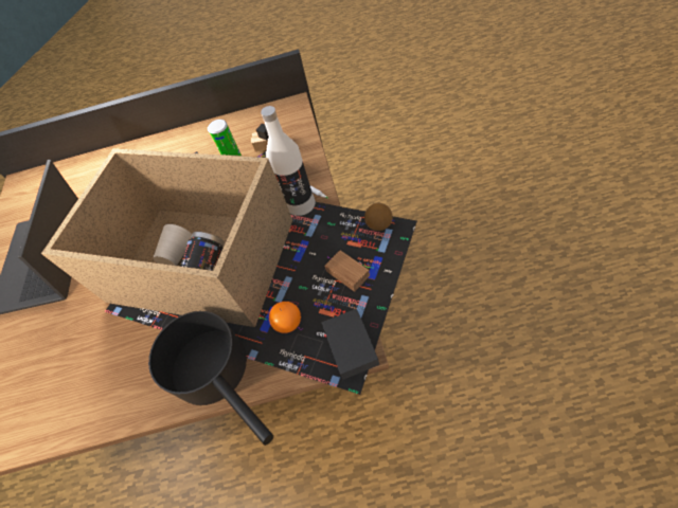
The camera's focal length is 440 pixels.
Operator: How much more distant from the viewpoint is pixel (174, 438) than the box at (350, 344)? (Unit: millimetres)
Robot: 752
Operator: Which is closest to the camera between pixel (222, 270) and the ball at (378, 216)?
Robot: pixel (222, 270)
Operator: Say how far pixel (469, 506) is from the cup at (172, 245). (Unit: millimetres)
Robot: 1191
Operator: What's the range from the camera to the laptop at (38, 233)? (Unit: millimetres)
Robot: 1010
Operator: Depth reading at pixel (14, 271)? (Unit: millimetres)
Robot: 1159
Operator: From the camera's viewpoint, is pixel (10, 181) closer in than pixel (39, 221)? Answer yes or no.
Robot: no
